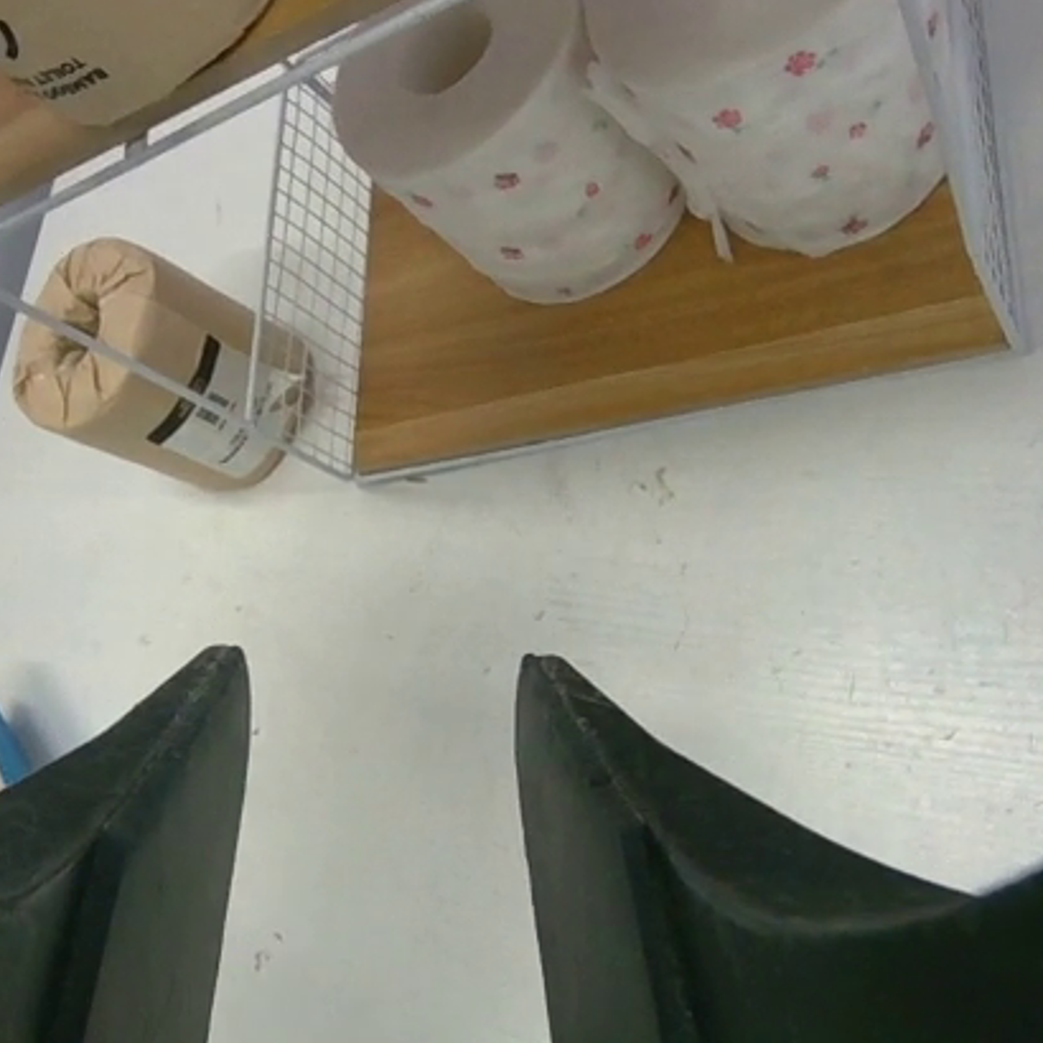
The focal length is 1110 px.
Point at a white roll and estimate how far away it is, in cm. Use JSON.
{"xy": [756, 69], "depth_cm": 34.1}
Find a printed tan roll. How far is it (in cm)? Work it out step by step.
Location: (120, 291)
Endpoints: (127, 460), (197, 280)
Size in pixels = √((197 − 127)² + (460 − 280)²) = 193 px
Real size ≈ 9.6 cm
Distance = focal length × real size ÷ size in pixels = 1110 × 9.6 ÷ 193 = 55.2 cm
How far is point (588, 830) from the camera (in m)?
0.093
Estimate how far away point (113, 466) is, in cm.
68.3
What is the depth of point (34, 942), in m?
0.061
